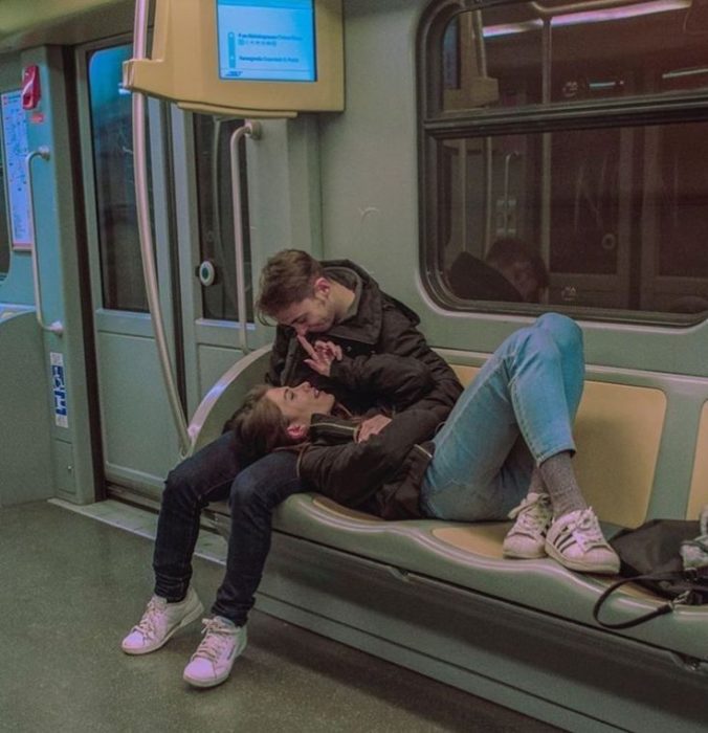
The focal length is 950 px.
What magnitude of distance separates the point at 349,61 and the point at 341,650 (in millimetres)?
1864

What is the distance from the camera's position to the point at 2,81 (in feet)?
15.2

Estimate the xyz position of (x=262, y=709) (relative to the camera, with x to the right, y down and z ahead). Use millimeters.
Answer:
(-250, 937, 2607)

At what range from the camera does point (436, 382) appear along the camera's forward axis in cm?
277

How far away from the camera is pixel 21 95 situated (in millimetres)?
4414

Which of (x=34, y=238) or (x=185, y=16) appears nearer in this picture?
(x=185, y=16)

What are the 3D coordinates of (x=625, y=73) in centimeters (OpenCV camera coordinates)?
(71, -76, 249)

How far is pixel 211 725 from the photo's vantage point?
8.34ft

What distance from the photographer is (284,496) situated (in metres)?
2.69

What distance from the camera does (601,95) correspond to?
253 cm

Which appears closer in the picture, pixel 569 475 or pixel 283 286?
pixel 569 475

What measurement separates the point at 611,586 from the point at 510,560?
0.91 feet

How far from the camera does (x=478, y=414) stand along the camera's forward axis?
7.86 ft

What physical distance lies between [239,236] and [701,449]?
175cm

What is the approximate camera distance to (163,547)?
2.90m

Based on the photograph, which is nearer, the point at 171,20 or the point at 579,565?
the point at 579,565

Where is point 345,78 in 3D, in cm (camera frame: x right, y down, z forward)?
(-3, -94, 312)

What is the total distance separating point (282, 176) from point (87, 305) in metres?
1.56

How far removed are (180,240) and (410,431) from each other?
5.41ft

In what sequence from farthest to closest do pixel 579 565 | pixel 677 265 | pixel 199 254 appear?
pixel 199 254 → pixel 677 265 → pixel 579 565

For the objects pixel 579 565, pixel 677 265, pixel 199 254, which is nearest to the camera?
pixel 579 565

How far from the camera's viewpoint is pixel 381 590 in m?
2.73

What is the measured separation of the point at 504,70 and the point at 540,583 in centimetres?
147
